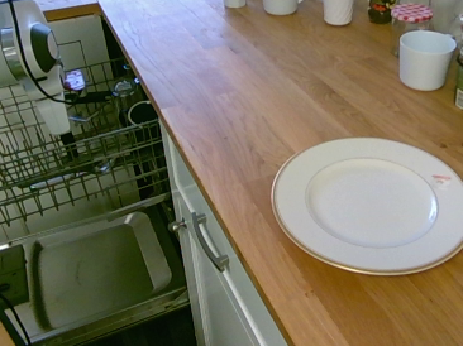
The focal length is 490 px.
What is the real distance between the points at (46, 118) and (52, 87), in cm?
6.0
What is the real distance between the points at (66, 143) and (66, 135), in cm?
2.0
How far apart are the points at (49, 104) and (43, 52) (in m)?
0.12
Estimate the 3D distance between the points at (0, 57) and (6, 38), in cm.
3.6
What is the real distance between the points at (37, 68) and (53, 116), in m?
0.12
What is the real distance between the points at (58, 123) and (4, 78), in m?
0.14
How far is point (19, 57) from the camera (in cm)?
83.1
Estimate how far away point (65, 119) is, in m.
0.94
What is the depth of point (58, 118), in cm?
93.8
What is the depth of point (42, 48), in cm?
84.3
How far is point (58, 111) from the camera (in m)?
0.94
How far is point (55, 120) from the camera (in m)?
0.94
